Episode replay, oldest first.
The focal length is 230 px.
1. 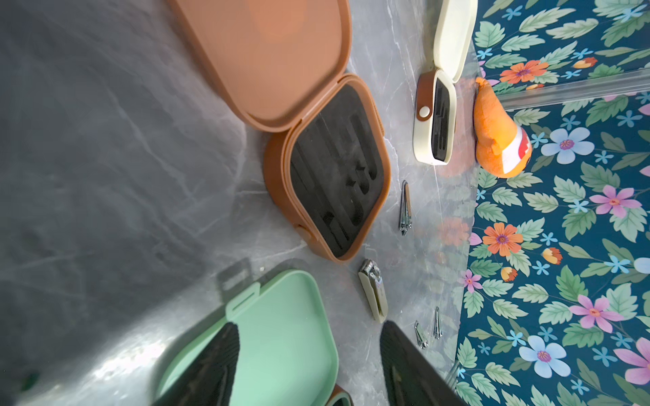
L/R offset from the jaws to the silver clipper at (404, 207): 11.2 centimetres right
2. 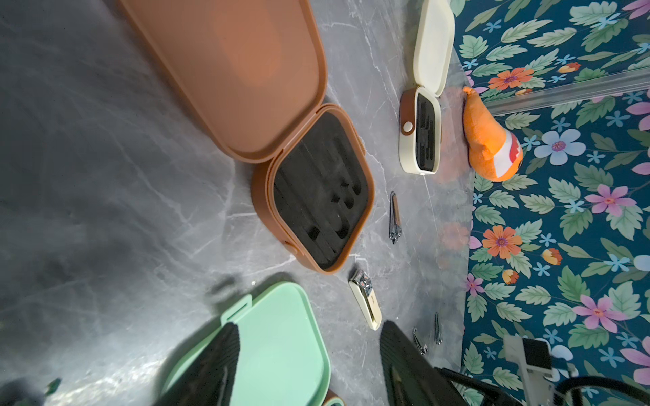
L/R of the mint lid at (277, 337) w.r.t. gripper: left
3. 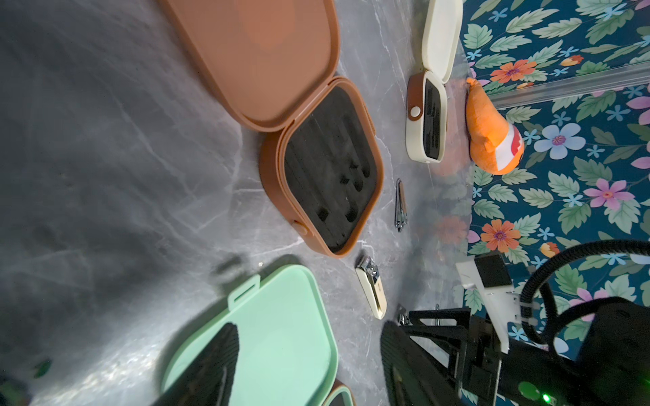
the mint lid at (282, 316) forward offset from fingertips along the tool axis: 4.7 centimetres
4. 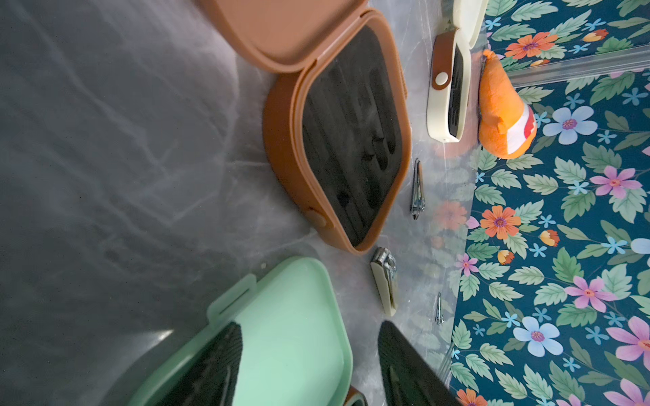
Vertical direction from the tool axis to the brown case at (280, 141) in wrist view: up
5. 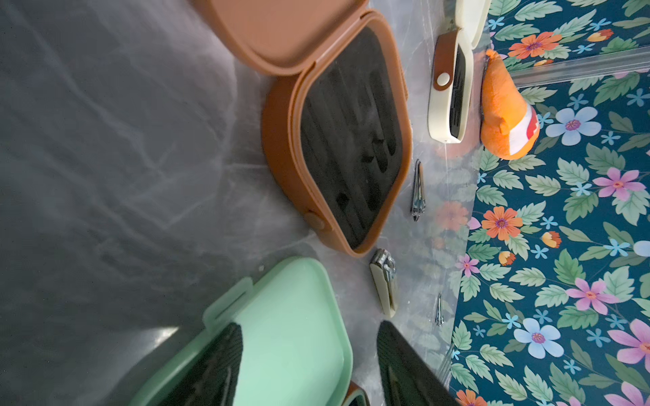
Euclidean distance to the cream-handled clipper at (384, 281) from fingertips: 12.3 centimetres
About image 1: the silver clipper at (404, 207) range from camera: 28.1 centimetres
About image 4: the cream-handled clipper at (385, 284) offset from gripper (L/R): 6.4 centimetres right
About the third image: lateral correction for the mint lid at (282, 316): left
